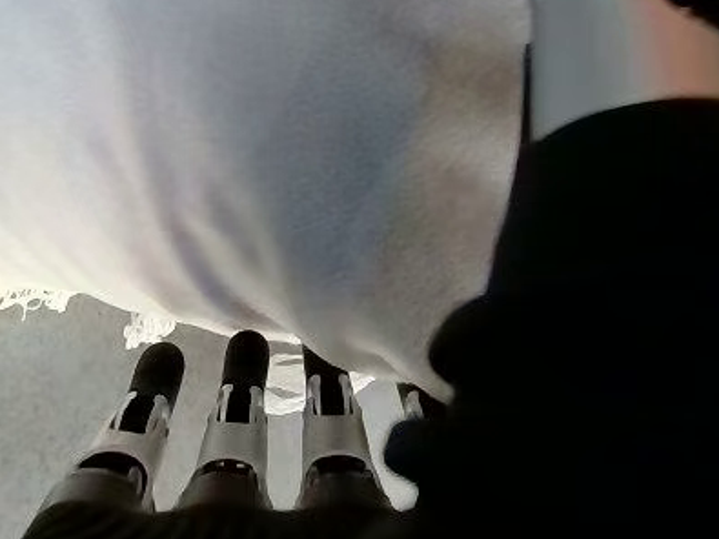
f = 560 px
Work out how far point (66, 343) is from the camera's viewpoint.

13.9 in.

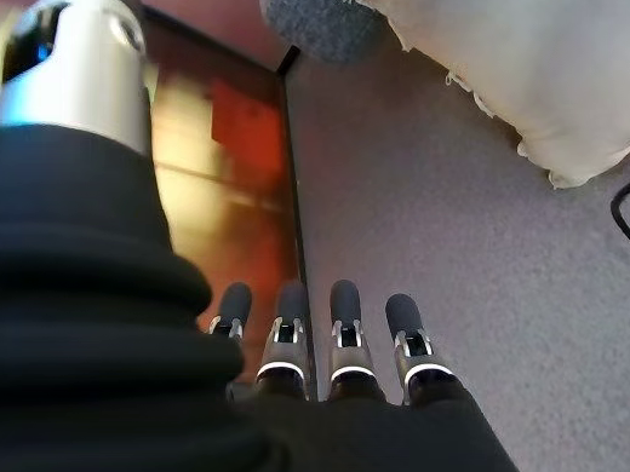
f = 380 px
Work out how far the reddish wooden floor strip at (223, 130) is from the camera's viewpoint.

42.5 in.

